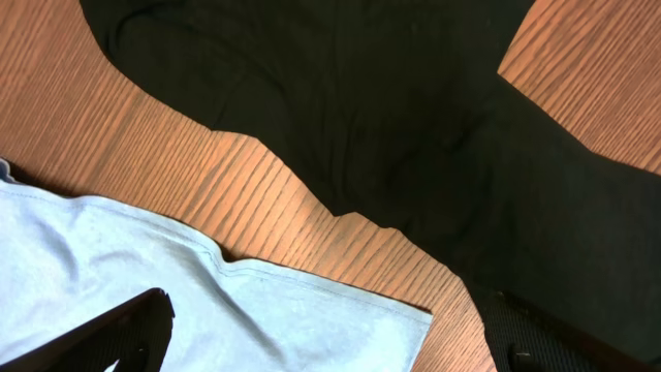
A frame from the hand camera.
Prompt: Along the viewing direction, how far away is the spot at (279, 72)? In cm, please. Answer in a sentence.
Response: Seen from the camera, the spot at (279, 72) lies at a depth of 26.1 centimeters.

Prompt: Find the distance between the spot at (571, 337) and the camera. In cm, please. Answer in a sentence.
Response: The spot at (571, 337) appears at a camera distance of 6.5 centimeters.

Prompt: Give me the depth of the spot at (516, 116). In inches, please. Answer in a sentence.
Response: The z-distance from the camera to the spot at (516, 116) is 10.2 inches.

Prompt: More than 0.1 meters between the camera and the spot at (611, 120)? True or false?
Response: True

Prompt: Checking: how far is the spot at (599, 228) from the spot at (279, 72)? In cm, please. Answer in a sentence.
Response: The actual distance between the spot at (599, 228) and the spot at (279, 72) is close to 28.2 centimeters.

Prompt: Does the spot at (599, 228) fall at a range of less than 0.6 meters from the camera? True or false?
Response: True

